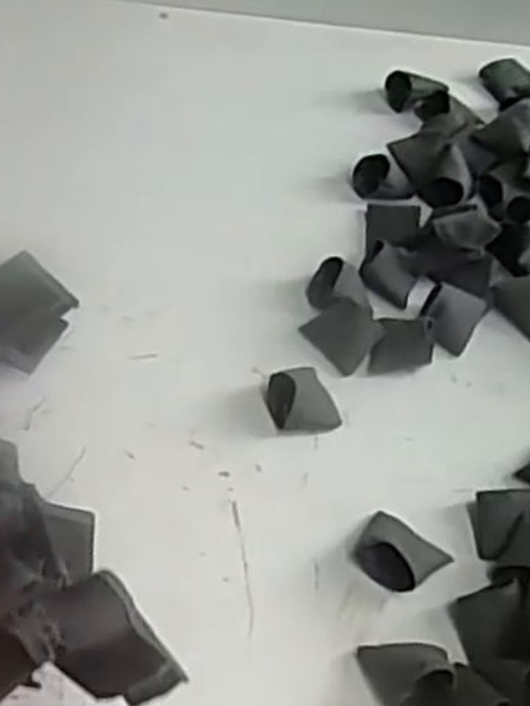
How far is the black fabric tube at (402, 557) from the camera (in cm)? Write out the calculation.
Endpoints: (371, 516), (442, 568)
Actual span ≈ 4.5 cm
Span in the image = √((442 - 371)² + (568 - 516)²) = 88 px
Focal length ≈ 940 px
Distance = focal length × actual span / span in the image = 940 × 4.5 / 88 = 48.1 cm
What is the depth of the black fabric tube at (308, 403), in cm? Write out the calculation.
Endpoints: (264, 401), (334, 401)
Actual span ≈ 4.0 cm
Span in the image = 334 - 264 = 70 px
Distance = focal length × actual span / span in the image = 940 × 4.0 / 70 = 53.7 cm
